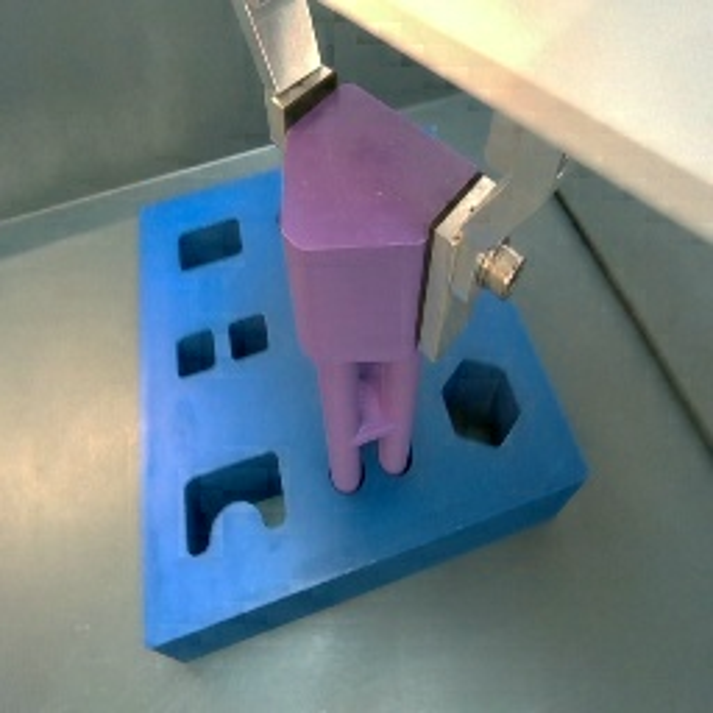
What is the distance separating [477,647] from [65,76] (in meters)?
0.421

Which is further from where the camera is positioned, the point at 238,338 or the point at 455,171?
the point at 238,338

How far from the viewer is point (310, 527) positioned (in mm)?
215

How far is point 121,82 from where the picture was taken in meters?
0.351

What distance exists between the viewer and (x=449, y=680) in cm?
22.7

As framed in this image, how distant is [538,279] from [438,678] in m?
0.225

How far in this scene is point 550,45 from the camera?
6.5 centimetres

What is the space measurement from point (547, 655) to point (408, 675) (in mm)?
75

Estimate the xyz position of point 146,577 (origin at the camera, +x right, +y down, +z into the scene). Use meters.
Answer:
(-0.097, 0.080, 0.208)

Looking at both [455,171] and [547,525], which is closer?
[455,171]

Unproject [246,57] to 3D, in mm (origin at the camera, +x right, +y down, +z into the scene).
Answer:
(-86, -190, 365)

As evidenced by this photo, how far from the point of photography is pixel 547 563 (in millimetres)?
249

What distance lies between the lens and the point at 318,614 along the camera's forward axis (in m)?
0.243

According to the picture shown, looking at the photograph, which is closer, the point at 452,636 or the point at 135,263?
the point at 452,636

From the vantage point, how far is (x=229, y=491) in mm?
246

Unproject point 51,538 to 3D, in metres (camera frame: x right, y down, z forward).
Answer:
(-0.184, 0.085, 0.267)

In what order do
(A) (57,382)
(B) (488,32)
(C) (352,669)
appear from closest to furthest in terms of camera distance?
1. (B) (488,32)
2. (C) (352,669)
3. (A) (57,382)

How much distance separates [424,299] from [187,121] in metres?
0.338

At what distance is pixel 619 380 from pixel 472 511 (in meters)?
0.155

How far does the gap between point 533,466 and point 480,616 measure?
0.071 meters

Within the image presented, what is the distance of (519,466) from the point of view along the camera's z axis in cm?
22.4

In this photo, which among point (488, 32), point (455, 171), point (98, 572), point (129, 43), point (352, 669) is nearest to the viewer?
point (488, 32)

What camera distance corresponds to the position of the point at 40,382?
1.032 feet
